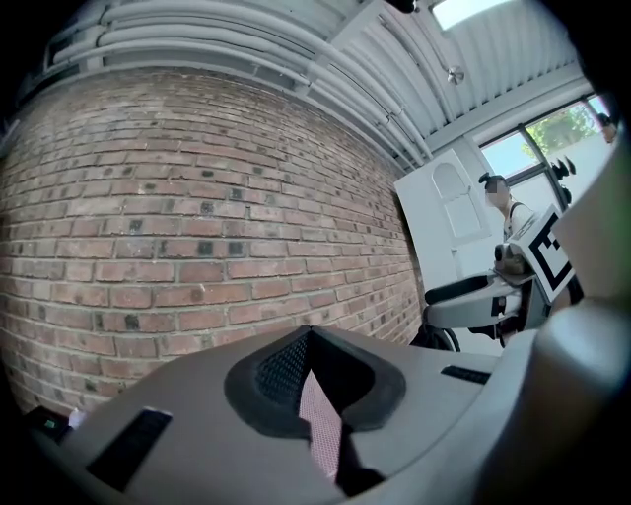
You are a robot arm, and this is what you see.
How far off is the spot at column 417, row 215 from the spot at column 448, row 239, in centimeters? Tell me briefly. Estimated: 28.5 centimeters.
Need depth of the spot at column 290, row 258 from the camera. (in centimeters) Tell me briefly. Around 46.9 centimeters.
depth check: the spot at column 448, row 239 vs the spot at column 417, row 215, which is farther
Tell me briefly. Looks like the spot at column 417, row 215.
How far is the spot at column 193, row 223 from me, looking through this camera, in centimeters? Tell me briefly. About 32.5 centimeters.
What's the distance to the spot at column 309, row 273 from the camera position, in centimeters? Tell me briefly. Roughly 49.5 centimeters from the viewpoint.
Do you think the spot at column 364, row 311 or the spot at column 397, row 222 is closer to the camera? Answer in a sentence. The spot at column 364, row 311 sits closer.
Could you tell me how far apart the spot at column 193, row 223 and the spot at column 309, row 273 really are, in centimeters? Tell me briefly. Just about 37.5 centimeters.
